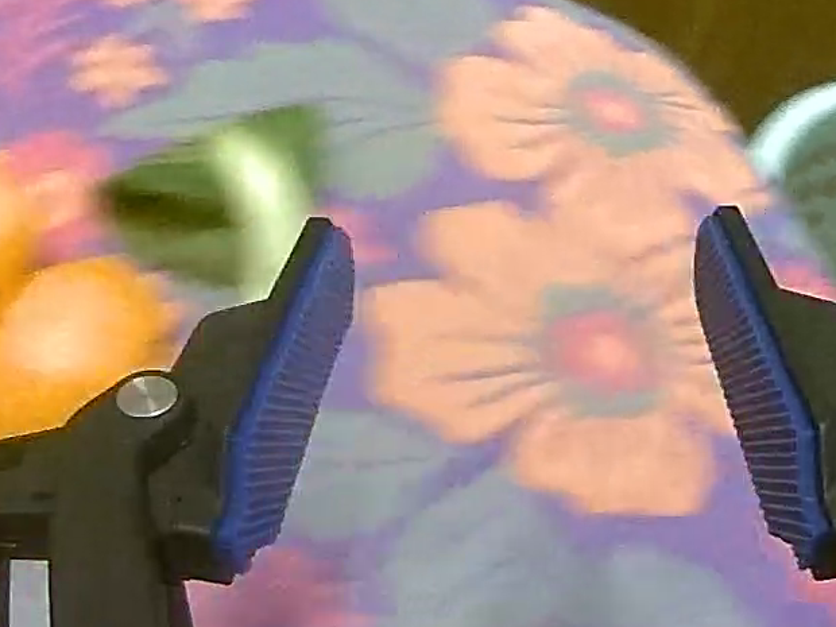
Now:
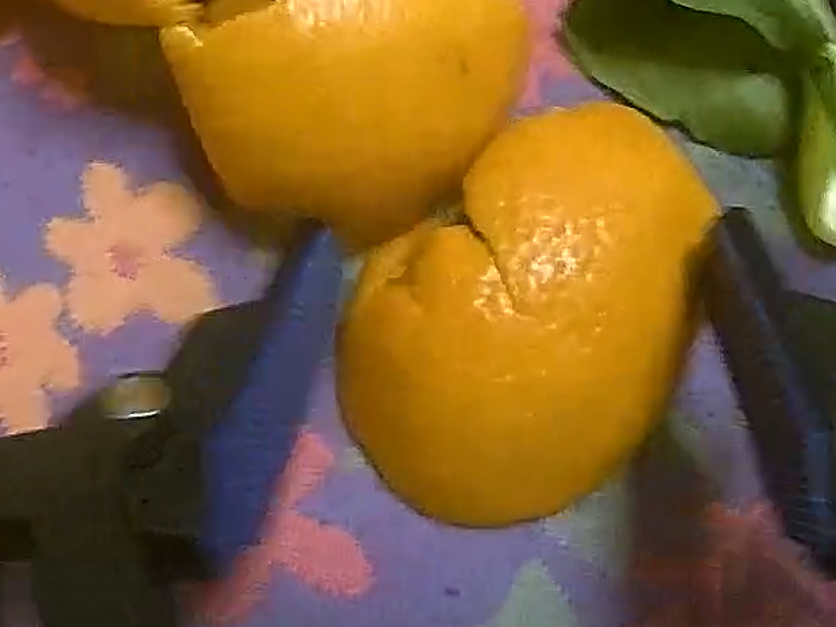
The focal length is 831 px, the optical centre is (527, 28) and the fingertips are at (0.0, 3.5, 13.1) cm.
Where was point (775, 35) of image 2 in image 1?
[213, 206]
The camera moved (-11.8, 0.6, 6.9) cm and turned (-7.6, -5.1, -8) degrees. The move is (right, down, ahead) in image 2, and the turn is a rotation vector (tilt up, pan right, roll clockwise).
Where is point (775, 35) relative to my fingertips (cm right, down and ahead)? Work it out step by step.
Match in image 1: (213, 206)
Lens distortion: too large to triangulate
Depth ≈ 15.2 cm
Right of the camera ≈ 4.7 cm
Down from the camera ≈ 0.1 cm
Offset = (right, down, depth) − fingertips = (4.7, 0.1, 15.2) − (0.0, 3.5, 13.1) = (4.7, -3.4, 2.1) cm
Between the fingers? no
